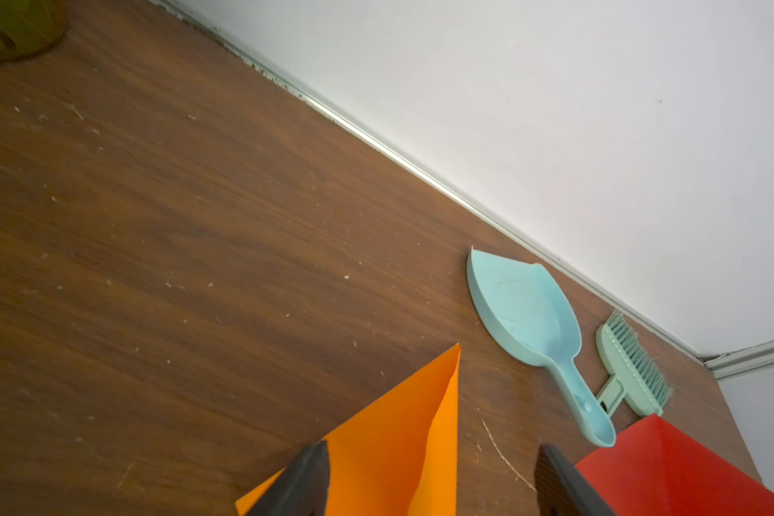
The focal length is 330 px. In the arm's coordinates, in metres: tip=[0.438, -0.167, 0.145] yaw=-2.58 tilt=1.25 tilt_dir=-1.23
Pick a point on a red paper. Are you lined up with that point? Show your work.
Red paper: pixel (668, 485)
Going straight down, the gripper lands at: (291, 505)
Gap right in the picture ≈ 0.374 m
Gap up in the picture ≈ 0.038 m
Picture right, in the arm's axes = (cos(yaw), sin(yaw)) = (cos(-2.58), sin(-2.58)) = (-0.846, -0.533)
Picture up, in the arm's axes = (-sin(yaw), cos(yaw)) = (0.533, -0.846)
Move = gap right · picture right + gap up · picture up = 0.374 · (-0.846, -0.533) + 0.038 · (0.533, -0.846) = (-0.296, -0.231) m
Target = tip + move = (0.438, -0.167) + (-0.296, -0.231) = (0.142, -0.398) m
Length of the move = √((-0.296)² + (-0.231)²) = 0.375 m
Lined up (within 0.02 m)? 0.375 ≥ 0.02, so no
